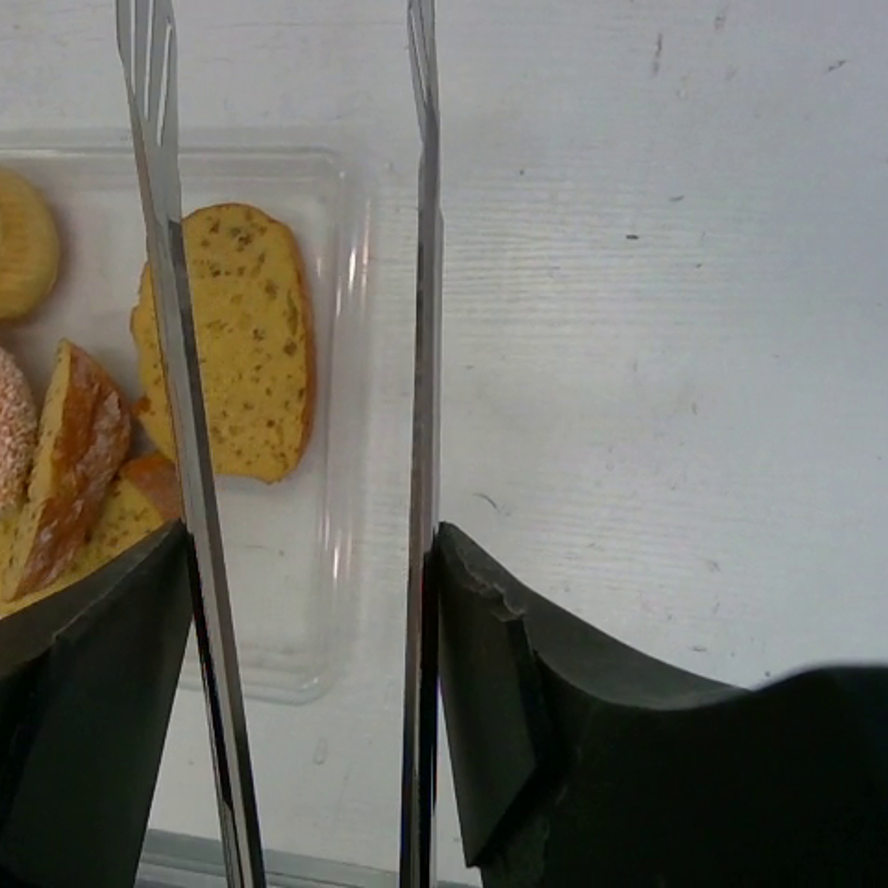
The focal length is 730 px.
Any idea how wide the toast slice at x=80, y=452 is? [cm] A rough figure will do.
3
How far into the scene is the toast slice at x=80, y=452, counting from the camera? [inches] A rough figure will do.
11
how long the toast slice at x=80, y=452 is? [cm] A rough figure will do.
9
